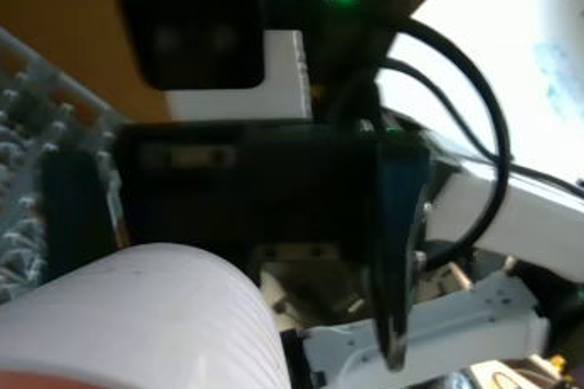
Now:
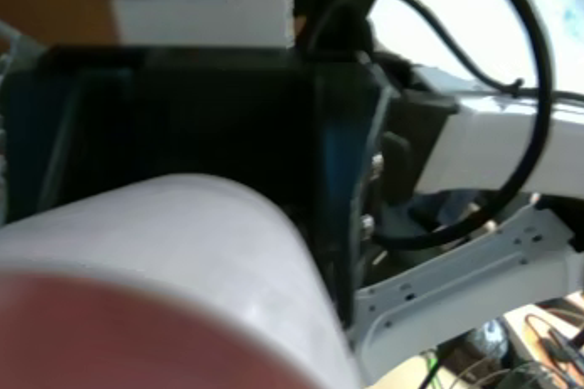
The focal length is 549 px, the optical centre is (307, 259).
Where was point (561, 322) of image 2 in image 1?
[527, 382]
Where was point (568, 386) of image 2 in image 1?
out of view
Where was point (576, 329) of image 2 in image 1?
out of view
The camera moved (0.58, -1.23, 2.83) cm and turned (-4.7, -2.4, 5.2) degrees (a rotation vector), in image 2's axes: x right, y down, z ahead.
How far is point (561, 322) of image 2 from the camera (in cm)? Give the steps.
Match in image 1: (527, 382)
Lens distortion: small
Corrected for the turn = (527, 382) rotated by (4.7, 2.4, -5.2) degrees = (559, 316)
Shift in y = 316 - 322 = -6 px, too small to triangulate
Estimated depth ≈ 169.8 cm
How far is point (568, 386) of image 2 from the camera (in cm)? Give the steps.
Match in image 1: out of view, so can't triangulate
Estimated depth ≈ 129.4 cm
